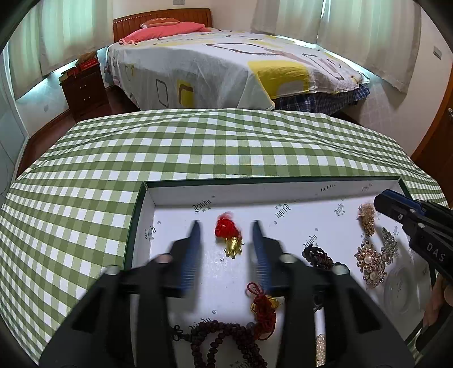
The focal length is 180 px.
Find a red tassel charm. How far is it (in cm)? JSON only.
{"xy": [227, 230], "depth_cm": 13.5}
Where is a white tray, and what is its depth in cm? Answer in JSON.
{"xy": [299, 214], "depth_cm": 15.8}
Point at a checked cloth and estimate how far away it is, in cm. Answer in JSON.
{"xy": [148, 147], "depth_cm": 20.7}
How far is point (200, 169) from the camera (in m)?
0.191
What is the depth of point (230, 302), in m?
0.109
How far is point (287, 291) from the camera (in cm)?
6.3
